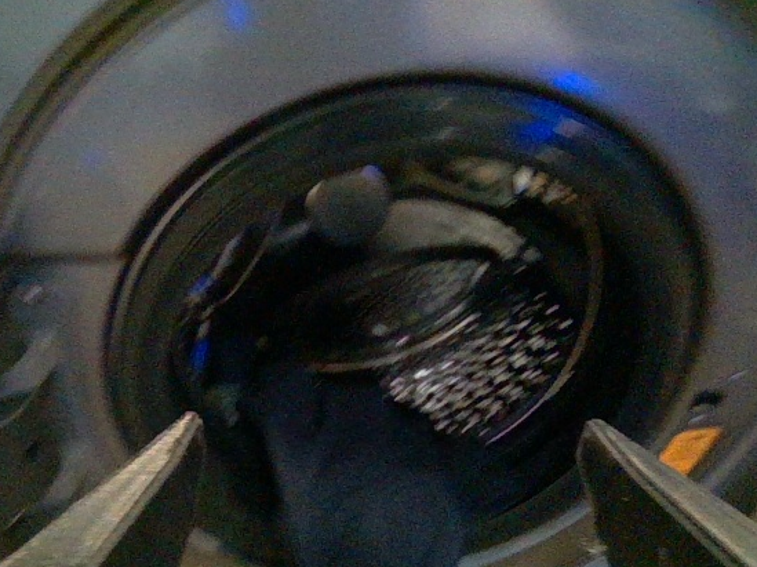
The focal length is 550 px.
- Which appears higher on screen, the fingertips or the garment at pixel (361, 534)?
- the fingertips
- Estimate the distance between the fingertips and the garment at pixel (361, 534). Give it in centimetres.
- 36.7 centimetres
